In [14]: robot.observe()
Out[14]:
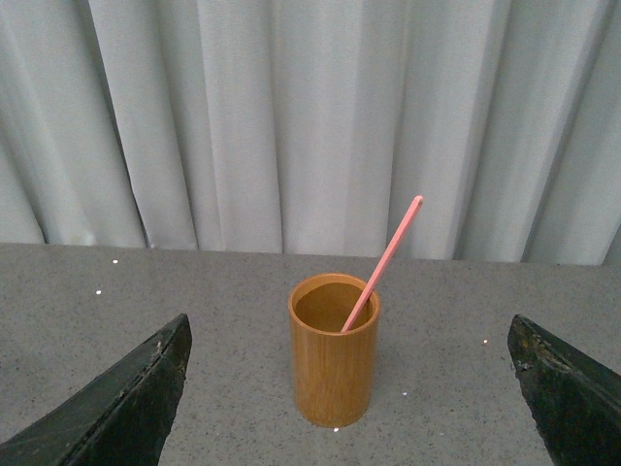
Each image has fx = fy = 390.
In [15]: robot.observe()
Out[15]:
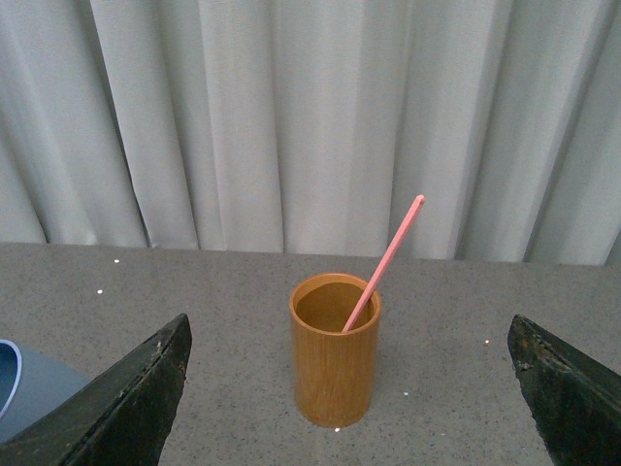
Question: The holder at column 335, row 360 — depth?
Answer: Somewhere near 12.8 in.

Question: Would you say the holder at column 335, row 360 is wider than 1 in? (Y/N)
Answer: Y

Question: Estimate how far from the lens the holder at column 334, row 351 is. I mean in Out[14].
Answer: The depth is 12.7 in.

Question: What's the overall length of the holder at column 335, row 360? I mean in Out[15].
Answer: It's about 5.8 in long.

